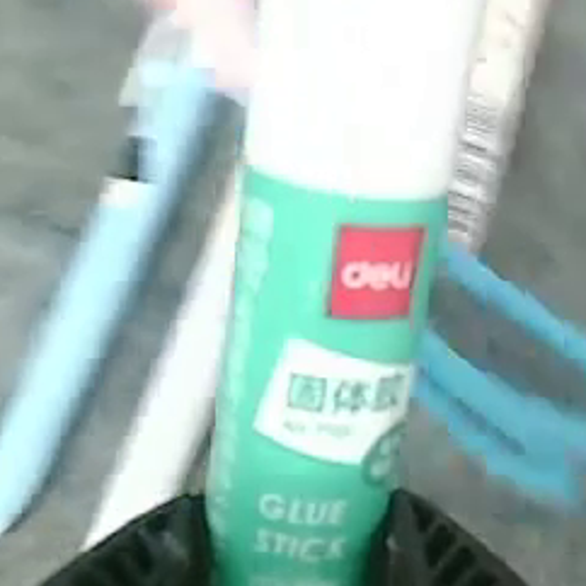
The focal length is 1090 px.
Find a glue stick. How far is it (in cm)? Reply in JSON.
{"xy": [366, 18], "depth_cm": 10.0}
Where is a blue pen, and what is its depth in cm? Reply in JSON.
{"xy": [141, 199], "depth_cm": 20.1}
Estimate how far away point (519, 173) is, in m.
0.22
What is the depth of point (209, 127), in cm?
20.8
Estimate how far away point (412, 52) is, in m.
0.10
